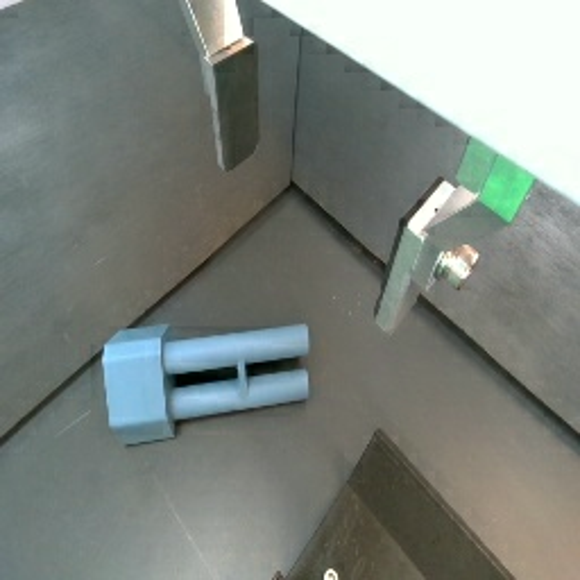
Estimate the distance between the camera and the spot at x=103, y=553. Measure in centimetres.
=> 25
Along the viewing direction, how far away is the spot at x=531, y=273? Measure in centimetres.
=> 29
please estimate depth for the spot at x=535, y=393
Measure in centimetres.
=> 29
